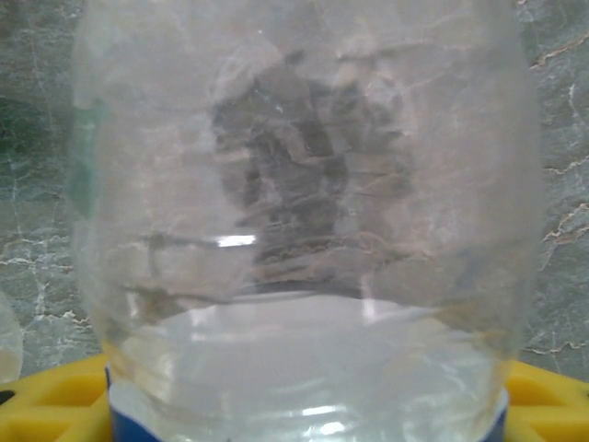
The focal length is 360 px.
Q1. How far must the end effector travel sideways and vertically to aim directly at the bottle at pixel 306,189? Give it in meters.
A1. Right by 0.002 m, up by 0.041 m.

Q2. Estimate how far from the lens the bottle at pixel 306,189 is. Give it in meters.
A2. 0.087 m.

